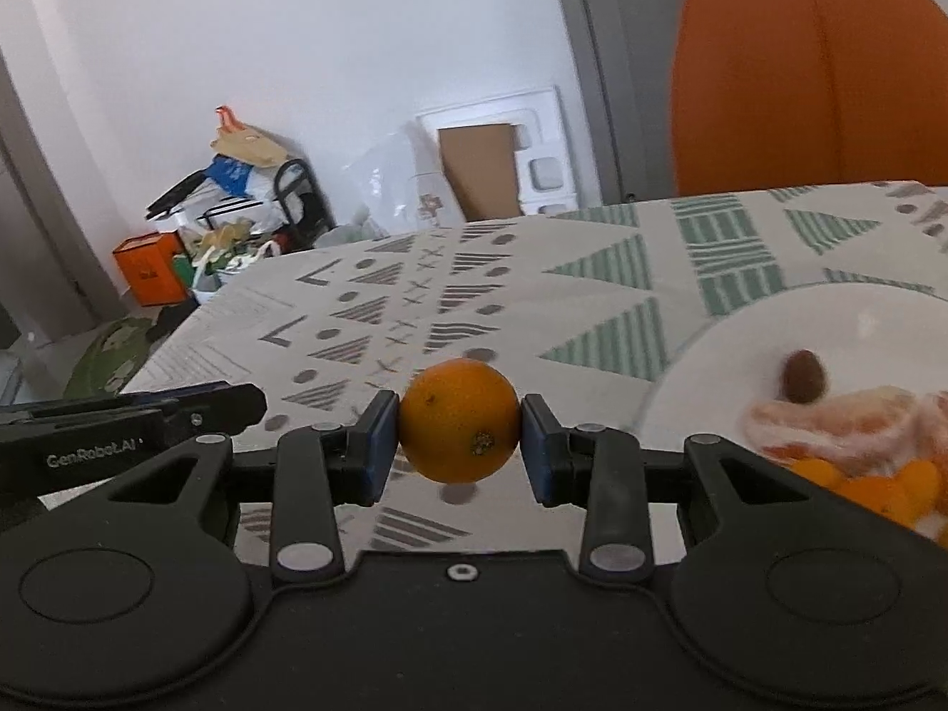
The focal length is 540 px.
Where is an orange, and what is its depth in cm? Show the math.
Location: (456, 408)
Endpoints: (459, 359), (459, 483)
Size in pixels = 483 - 359 = 124 px
Real size ≈ 3.0 cm
Distance = focal length * real size / size in pixels = 540 * 3.0 / 124 = 13.1 cm
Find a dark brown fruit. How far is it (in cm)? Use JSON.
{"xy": [802, 379], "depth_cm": 20.8}
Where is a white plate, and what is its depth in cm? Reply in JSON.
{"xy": [873, 334], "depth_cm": 20.7}
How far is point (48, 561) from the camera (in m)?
0.04
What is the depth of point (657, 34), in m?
1.35
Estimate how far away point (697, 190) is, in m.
0.55
